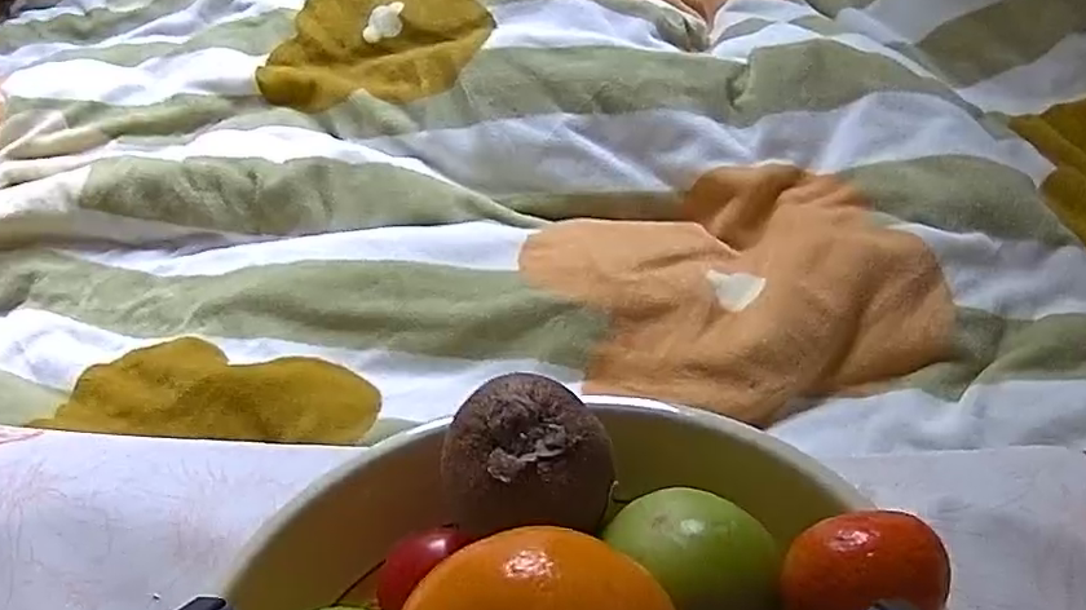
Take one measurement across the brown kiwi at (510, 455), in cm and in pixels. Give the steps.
True span ≈ 4.4 cm
Edge pixels: (440, 460), (613, 449)
Apparent span = √((613 − 440)² + (460 − 449)²) = 173 px
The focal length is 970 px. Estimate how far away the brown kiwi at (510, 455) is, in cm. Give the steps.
Distance = focal length × true span / apparent span = 970 × 4.4 / 173 = 24.7 cm
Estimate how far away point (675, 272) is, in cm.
61.9
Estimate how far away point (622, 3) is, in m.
0.794
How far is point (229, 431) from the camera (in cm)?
59.2
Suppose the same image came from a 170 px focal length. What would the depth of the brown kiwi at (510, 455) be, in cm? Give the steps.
Distance = focal length × true span / apparent span = 170 × 4.4 / 173 = 4.3 cm
